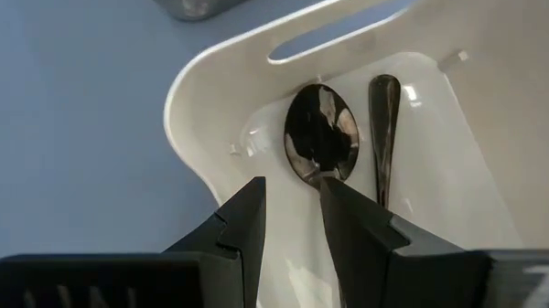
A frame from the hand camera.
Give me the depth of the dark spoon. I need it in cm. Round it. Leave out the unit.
15
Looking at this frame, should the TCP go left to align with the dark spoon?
nope
